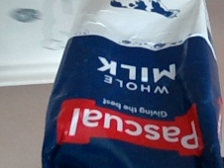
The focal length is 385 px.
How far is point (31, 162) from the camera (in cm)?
50.8
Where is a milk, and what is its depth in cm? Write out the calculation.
Position in the image: (137, 92)
Endpoints: (46, 117), (220, 112)
Span in pixels = √((220 − 46)² + (117 − 112)²) = 174 px
Real span ≈ 5.6 cm
Distance = focal length × real span ÷ span in pixels = 385 × 5.6 ÷ 174 = 12.4 cm
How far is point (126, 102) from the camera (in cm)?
12.5
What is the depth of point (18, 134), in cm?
48.5
